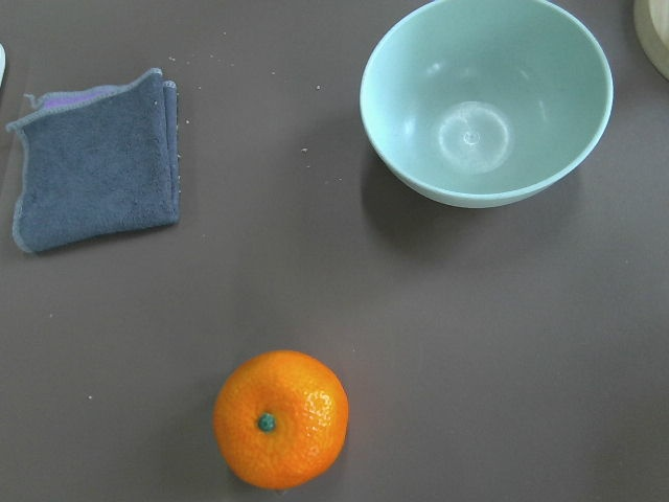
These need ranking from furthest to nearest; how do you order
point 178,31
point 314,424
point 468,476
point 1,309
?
point 178,31
point 1,309
point 468,476
point 314,424

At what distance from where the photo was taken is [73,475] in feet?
1.003

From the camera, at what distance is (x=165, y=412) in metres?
0.307

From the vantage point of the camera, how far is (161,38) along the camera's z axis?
0.399 metres

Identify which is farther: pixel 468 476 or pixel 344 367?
pixel 344 367

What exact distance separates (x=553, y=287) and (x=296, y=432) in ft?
0.557

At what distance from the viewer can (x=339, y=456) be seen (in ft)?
0.920

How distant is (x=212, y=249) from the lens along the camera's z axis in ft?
1.098

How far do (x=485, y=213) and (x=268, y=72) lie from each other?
0.639ft

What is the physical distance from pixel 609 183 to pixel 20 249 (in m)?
0.414

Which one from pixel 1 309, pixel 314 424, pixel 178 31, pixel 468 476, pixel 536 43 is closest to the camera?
pixel 314 424

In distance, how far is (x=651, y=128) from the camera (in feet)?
0.990

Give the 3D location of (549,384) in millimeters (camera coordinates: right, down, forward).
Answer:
(120, 76, 271)

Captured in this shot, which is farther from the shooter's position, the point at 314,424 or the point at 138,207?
the point at 138,207

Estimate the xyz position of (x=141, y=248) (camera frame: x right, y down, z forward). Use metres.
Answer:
(-0.139, -0.001, 0.345)

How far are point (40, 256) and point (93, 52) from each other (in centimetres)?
17.9

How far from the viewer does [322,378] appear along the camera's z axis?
254mm

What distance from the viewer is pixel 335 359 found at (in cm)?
29.7

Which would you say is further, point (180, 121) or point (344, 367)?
point (180, 121)

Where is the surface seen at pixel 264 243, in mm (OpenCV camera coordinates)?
(-48, -4, 329)

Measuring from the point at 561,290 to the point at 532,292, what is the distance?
0.054 feet

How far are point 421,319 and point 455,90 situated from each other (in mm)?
152

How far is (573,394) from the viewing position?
0.267m
